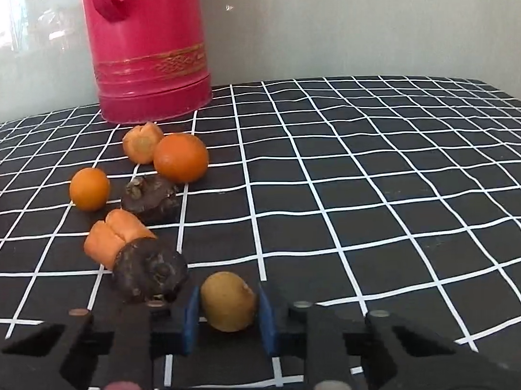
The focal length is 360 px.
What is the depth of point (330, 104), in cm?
39.9
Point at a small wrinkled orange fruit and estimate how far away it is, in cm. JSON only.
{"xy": [90, 185], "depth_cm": 23.7}
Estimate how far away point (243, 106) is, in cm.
41.4
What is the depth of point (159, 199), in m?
0.225
